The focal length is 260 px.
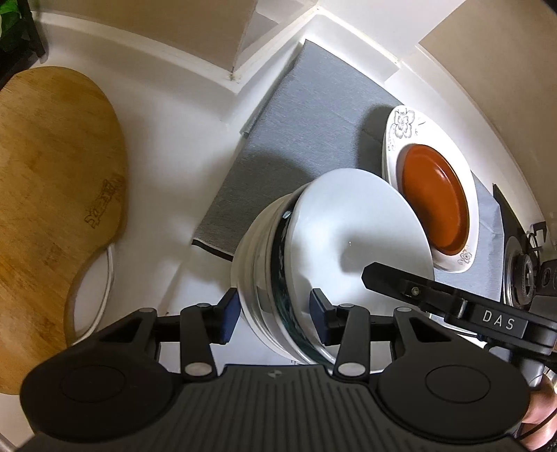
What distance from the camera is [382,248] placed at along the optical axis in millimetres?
165

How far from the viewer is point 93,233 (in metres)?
0.169

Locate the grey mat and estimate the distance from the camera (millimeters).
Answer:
(306, 121), 262 millimeters

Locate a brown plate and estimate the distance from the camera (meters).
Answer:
(434,198), 0.302 meters

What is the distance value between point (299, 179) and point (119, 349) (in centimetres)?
21.7

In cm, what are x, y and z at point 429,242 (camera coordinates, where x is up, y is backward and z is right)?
(-1.1, -27.4, 18.3)

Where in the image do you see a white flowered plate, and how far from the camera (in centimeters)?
(397, 138), 28.1 centimeters

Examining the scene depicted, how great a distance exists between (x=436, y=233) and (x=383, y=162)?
12.2 centimetres

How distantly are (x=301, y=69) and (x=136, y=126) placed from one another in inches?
7.76

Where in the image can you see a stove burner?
[522,264]

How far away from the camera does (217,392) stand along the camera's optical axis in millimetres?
53

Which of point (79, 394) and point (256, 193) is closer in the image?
point (79, 394)

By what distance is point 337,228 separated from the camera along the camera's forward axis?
157 millimetres

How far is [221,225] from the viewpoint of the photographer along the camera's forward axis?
0.713 ft

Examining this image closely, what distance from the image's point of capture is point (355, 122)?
0.950ft

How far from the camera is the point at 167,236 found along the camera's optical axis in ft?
0.669

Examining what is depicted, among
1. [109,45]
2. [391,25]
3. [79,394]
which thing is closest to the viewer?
[79,394]

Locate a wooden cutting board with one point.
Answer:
[52,173]

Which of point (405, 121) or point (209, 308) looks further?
point (405, 121)

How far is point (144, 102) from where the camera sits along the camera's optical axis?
0.707 ft

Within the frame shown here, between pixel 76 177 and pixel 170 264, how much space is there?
0.374 feet

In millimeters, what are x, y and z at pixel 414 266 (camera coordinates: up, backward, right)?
(-24, -165, 97)
